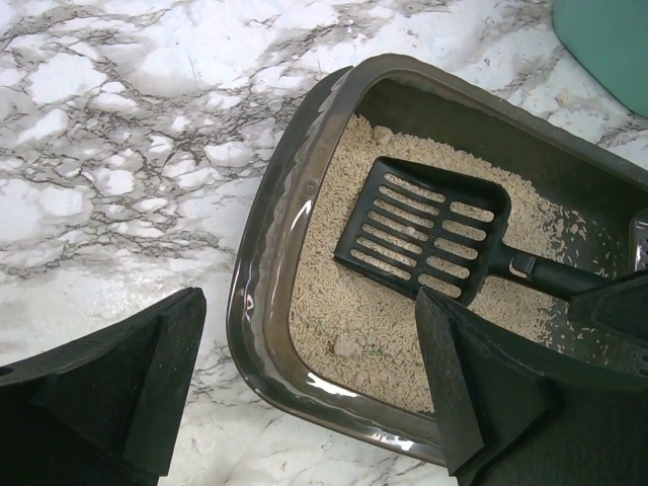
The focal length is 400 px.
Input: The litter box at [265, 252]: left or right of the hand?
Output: left
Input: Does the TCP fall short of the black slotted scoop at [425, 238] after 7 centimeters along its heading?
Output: yep
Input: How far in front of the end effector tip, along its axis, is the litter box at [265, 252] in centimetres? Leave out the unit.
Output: 6.1
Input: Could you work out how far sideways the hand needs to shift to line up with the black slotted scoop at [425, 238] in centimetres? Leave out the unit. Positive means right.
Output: 8.7
